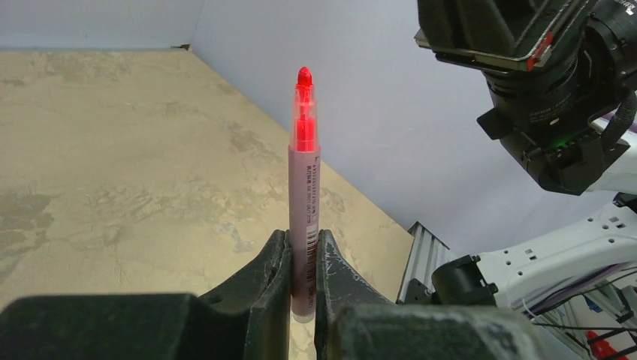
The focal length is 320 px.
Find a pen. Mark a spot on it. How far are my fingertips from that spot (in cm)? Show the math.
Where the fingertips would meet: at (306, 235), depth ≈ 14.8 cm
Pen: at (303, 149), depth ≈ 10.5 cm
Forward = object depth − fingertip depth = 10.5 − 14.8 = -4.3 cm
Right of the fingertips ≈ 0.1 cm
Down from the fingertips ≈ -3.5 cm
Distance = √(forward² + right² + down²) = √((-4.3)² + 0.1² + (-3.5)²) = 5.5 cm
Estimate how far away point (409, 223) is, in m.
0.781
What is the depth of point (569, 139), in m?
0.237
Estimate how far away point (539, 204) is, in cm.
65.4
